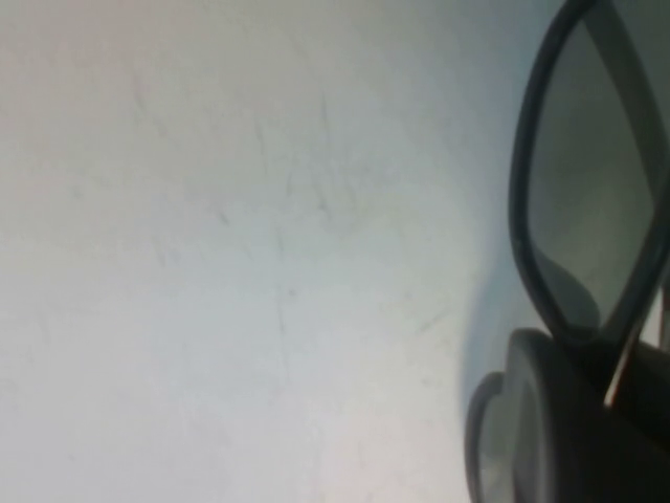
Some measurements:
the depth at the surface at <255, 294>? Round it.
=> 0.16 meters
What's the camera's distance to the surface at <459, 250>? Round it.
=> 0.15 meters
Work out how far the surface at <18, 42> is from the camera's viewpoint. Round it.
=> 0.14 meters
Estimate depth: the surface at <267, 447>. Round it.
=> 0.18 meters
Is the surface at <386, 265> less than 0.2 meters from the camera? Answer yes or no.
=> yes
